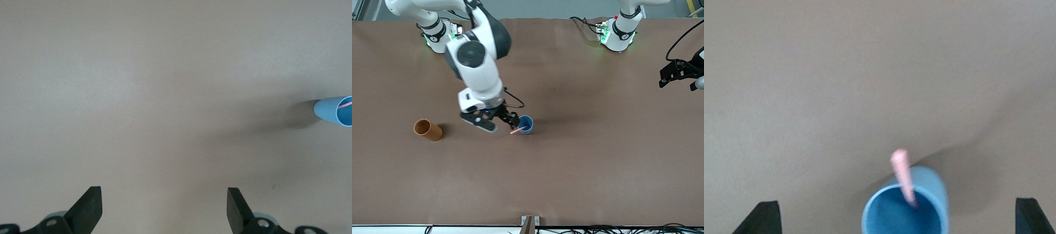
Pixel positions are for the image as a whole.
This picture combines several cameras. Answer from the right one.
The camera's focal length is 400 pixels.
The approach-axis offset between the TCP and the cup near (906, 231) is 23.4 cm.
